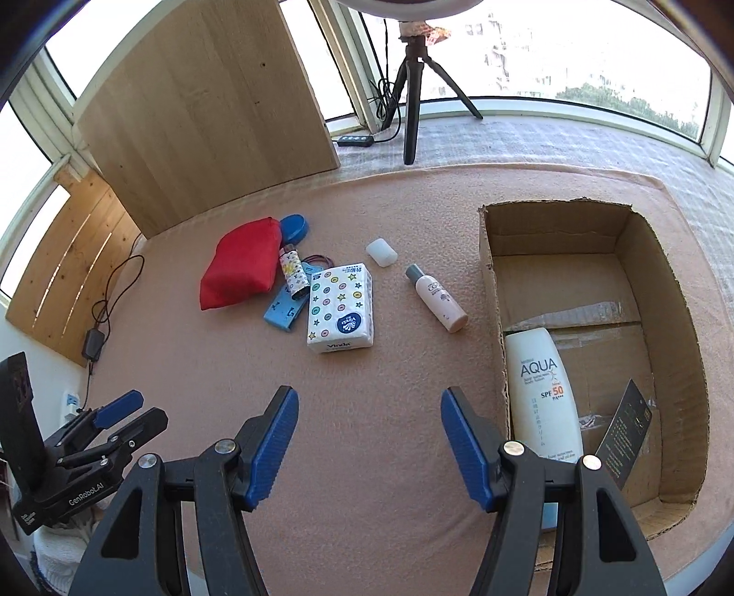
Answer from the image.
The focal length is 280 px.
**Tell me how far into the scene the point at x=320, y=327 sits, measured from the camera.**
I'd estimate 23.4 cm.

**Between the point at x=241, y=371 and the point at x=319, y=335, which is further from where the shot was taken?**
Probably the point at x=241, y=371.

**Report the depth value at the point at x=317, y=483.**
Roughly 20.2 cm from the viewpoint.

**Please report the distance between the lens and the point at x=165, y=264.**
About 43.9 cm.

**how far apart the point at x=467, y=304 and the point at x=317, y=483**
Estimated: 19.8 cm.

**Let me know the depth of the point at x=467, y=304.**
Estimated at 23.7 cm.

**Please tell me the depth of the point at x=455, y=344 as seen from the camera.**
22.4 cm.

